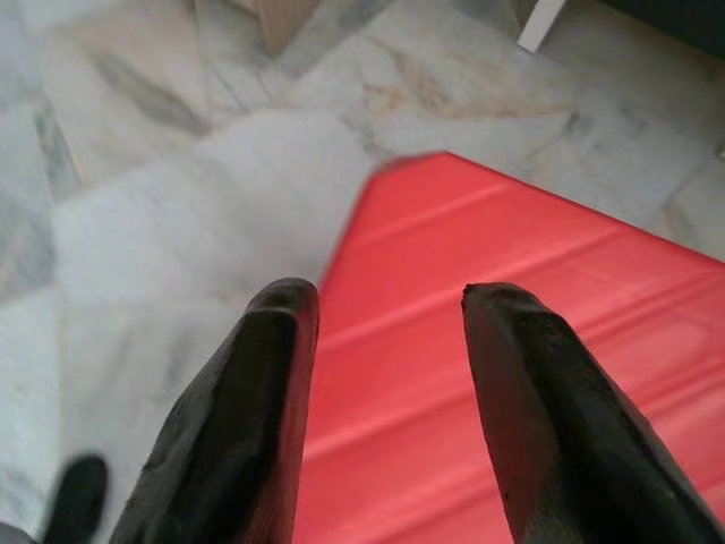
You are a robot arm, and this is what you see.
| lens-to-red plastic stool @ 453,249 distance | 11 inches |
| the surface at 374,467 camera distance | 9 inches |
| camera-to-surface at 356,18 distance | 33 inches |
